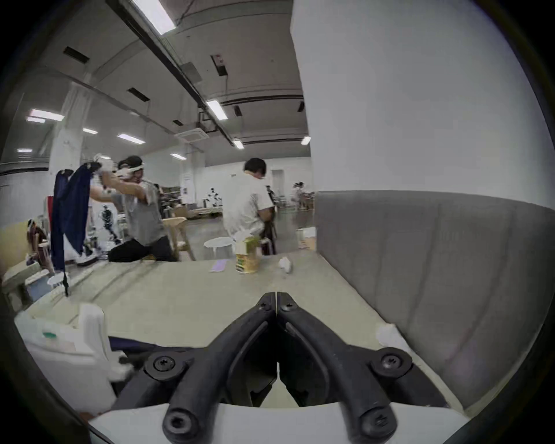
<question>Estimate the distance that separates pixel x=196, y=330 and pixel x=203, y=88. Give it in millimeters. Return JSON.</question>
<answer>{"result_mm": 7148}</answer>
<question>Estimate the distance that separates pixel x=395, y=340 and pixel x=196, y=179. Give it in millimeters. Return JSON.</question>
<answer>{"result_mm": 9534}</answer>
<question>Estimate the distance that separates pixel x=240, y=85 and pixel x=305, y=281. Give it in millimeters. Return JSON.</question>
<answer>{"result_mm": 6882}</answer>
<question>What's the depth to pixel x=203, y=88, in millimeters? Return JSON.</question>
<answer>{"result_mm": 4385}</answer>
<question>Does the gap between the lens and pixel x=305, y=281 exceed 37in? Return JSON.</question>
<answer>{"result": false}</answer>
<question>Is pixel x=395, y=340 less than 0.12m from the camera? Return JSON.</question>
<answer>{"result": false}</answer>
